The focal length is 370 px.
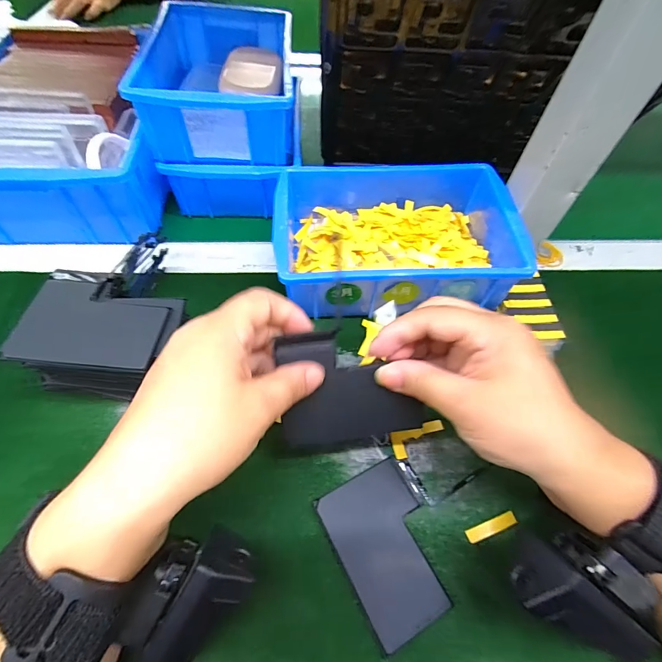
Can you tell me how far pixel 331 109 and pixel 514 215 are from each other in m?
0.196

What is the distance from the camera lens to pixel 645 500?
16.6 centimetres

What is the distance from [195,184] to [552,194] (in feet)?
1.031

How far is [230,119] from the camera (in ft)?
1.000

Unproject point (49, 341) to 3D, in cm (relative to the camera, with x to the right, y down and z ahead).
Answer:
(-17.3, 0.6, 22.5)

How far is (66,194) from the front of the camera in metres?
0.305

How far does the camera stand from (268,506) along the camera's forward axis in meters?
0.233

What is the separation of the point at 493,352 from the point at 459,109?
293 mm

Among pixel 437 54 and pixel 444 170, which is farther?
pixel 444 170

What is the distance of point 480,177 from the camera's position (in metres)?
0.337

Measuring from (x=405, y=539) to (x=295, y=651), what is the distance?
84 millimetres

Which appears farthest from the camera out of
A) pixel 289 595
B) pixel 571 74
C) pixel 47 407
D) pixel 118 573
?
pixel 47 407

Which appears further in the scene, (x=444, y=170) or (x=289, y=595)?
(x=444, y=170)

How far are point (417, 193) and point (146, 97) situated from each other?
247mm

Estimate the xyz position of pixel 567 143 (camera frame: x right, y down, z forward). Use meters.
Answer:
(0.164, -0.130, 0.255)

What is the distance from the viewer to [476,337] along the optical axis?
0.602 feet

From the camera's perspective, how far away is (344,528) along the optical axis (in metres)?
0.229

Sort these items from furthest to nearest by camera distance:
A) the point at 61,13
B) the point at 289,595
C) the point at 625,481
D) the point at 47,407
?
the point at 61,13 > the point at 47,407 > the point at 289,595 > the point at 625,481

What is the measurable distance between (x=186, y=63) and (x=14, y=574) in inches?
19.38

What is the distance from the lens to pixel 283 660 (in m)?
0.192

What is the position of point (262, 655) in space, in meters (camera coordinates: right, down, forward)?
(-0.036, 0.172, 0.194)

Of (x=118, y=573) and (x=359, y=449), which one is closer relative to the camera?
(x=118, y=573)

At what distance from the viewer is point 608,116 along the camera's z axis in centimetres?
24.0
